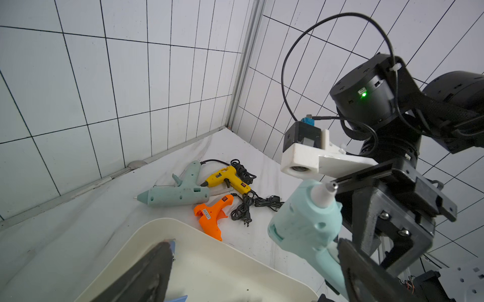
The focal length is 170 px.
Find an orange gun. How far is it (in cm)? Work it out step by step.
Location: (212, 213)
Edge pixels: (194, 208), (225, 217)
Size in the image = √((225 − 194)² + (217 − 208)²) = 32 px
True size ≈ 8.0 cm
Distance from the camera = focal length × true size / size in the image = 170 × 8.0 / 32 = 42.5 cm
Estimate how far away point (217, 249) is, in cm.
33.4
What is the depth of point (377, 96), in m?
0.162
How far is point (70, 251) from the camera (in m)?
0.301
